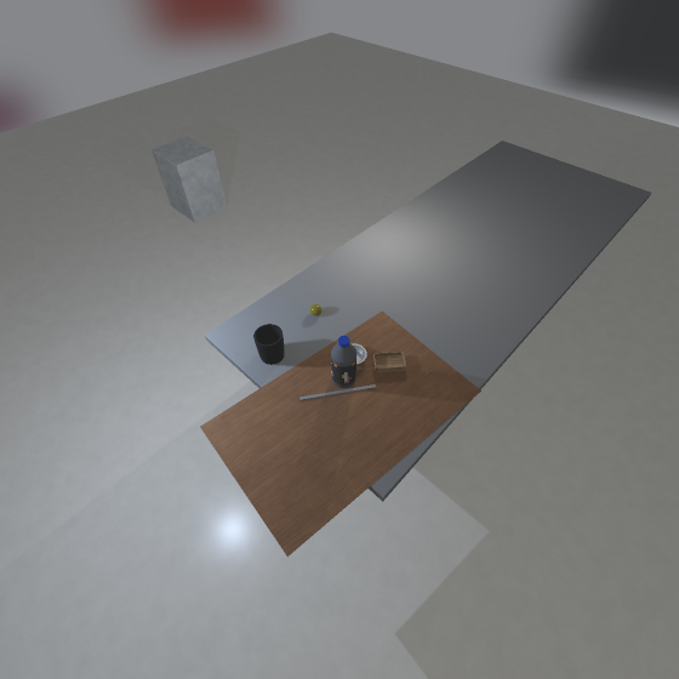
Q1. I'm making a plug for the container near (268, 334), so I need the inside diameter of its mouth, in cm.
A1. About 7.5 centimetres

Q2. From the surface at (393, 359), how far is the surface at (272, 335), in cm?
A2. About 37.0 centimetres

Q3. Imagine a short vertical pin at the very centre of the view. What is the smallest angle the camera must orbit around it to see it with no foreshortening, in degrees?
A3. About 50°

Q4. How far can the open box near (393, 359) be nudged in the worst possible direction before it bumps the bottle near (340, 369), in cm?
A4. About 6.2 centimetres

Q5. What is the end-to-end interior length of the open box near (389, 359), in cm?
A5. About 8.7 centimetres

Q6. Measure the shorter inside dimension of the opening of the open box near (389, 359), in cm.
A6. About 5.6 centimetres

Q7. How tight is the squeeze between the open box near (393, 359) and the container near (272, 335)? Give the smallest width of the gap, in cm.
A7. About 26.7 centimetres

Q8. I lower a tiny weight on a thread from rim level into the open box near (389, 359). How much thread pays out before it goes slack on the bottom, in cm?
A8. About 1.7 centimetres

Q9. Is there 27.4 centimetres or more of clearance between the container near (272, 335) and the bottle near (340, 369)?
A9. No

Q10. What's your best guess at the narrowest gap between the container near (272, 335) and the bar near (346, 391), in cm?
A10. About 14.1 centimetres

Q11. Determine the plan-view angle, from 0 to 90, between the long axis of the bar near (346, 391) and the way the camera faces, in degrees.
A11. About 79°

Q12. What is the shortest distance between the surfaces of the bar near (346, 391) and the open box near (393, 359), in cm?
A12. About 4.6 centimetres

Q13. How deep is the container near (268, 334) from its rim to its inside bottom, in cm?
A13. About 9.1 centimetres

